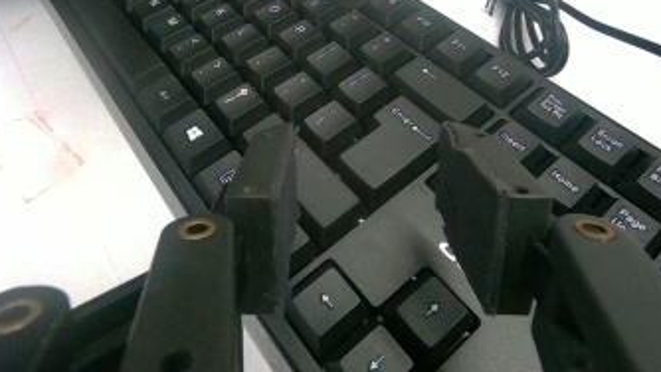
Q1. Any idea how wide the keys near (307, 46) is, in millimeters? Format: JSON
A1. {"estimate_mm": 16}

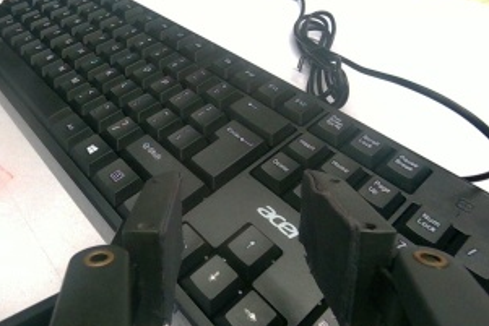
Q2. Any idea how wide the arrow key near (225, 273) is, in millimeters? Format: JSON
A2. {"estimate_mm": 17}

